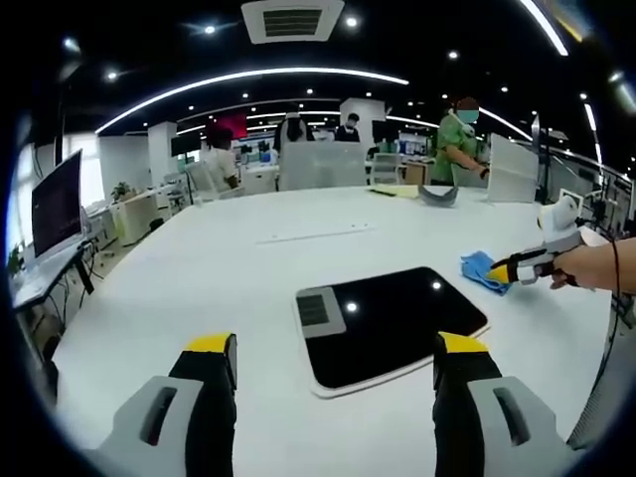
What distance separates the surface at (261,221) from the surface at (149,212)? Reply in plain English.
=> I get 3.31 meters.
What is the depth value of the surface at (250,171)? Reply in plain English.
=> Around 2.48 meters.
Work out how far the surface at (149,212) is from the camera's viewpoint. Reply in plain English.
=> It's about 2.45 meters away.
